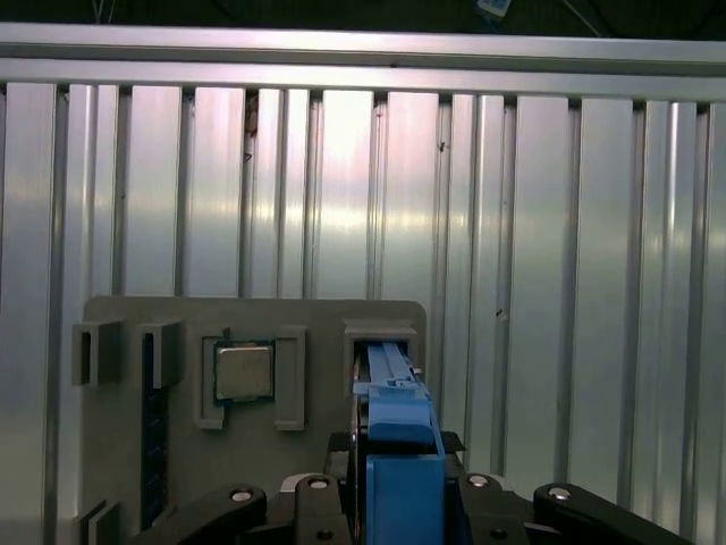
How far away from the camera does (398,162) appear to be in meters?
0.278

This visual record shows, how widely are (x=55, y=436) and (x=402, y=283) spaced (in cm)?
23.9

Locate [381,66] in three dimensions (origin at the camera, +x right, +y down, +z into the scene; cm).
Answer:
(1.3, -13.5, 28.5)

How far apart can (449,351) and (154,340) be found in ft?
0.565

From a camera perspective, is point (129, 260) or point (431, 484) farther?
point (129, 260)

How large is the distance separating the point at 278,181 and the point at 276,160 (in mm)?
13

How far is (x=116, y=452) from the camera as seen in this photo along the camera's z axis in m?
0.271

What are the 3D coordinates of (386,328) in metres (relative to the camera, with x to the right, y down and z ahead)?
(0.014, 0.027, 0.242)

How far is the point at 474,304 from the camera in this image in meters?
0.278

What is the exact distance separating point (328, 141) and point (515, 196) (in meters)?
0.121

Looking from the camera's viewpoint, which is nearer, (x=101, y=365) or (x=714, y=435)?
(x=101, y=365)

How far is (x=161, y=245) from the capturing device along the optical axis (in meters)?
0.279

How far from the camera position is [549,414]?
0.277 m

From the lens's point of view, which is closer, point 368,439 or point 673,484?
point 368,439

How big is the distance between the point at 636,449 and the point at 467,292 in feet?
0.469

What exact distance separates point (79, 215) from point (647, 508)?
0.399m

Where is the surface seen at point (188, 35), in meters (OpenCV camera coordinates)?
(-0.108, -0.152, 0.278)

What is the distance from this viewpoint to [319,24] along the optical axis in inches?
43.86

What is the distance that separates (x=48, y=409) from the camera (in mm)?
281

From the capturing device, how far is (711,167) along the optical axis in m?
0.275

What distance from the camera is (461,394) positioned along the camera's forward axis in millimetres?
278

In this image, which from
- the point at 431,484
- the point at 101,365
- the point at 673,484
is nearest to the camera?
the point at 431,484

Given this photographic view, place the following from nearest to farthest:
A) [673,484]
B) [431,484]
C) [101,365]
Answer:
[431,484]
[101,365]
[673,484]
